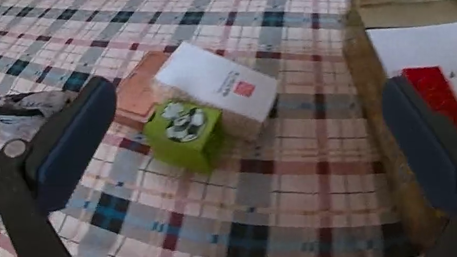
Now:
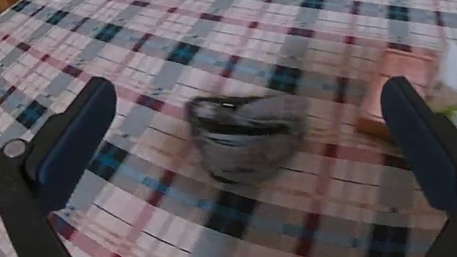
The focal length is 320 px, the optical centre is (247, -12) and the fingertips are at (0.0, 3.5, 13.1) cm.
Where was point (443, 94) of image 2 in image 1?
[159, 88]
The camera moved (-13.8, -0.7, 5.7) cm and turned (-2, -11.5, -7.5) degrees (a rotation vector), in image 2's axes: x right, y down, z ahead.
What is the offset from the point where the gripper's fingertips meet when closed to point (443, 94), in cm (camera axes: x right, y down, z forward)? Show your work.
Same point in image 1: (159, 88)
Lens distortion: too large to triangulate
Depth ≈ 15.1 cm
Right of the camera ≈ 11.2 cm
Down from the camera ≈ 6.0 cm
From the fingertips = (right, down, depth) − fingertips = (11.2, 6.0, 15.1) − (0.0, 3.5, 13.1) = (11.2, 2.5, 2.0) cm
Between the fingers? no
